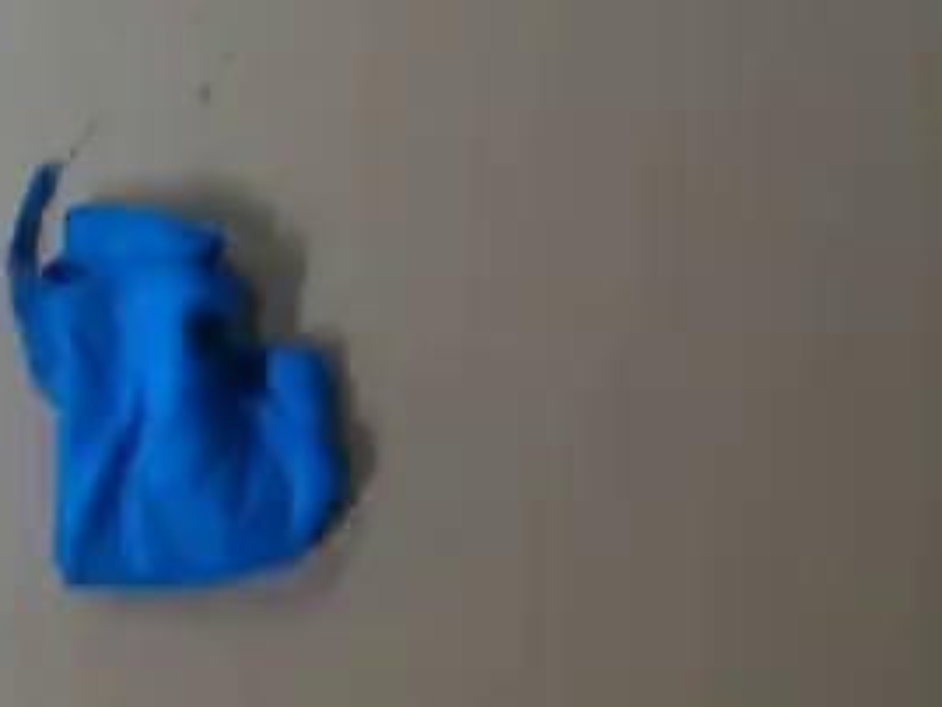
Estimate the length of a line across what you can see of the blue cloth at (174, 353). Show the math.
Real size ~ 14.3 cm
Opposite edges: (150, 211), (214, 584)
Size in pixels = sqrt((214 - 150)**2 + (584 - 211)**2) = 378 px
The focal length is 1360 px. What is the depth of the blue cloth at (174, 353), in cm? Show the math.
Distance from the camera = focal length * real size / size in pixels = 1360 * 14.3 / 378 = 51.4 cm
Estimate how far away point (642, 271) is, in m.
0.53
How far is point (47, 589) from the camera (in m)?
0.54
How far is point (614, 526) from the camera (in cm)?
55.5
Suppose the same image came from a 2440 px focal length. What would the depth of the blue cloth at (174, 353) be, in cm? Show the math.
Distance from the camera = focal length * real size / size in pixels = 2440 * 14.3 / 378 = 92.3 cm
